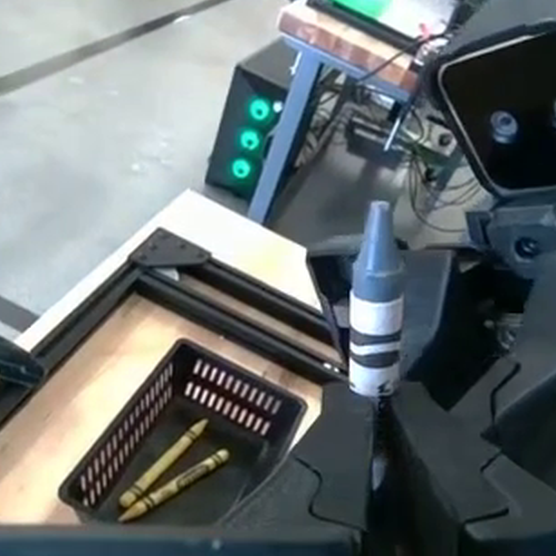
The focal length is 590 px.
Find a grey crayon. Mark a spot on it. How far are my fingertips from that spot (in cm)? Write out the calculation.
Where the fingertips would meet: pixel (379, 413), depth ≈ 11.0 cm
Grey crayon: pixel (379, 268), depth ≈ 9.2 cm
Ahead = object depth - fingertip depth = 9.2 - 11.0 = -1.8 cm
Right of the fingertips ≈ -0.2 cm
Down from the fingertips ≈ -2.6 cm
Total distance = √(ahead² + right² + down²) = √((-1.8)² + (-0.2)² + (-2.6)²) = 3.2 cm
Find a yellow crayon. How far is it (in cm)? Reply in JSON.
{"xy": [162, 466], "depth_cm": 42.2}
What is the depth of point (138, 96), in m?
2.598
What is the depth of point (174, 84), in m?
2.801
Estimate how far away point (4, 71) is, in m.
2.369
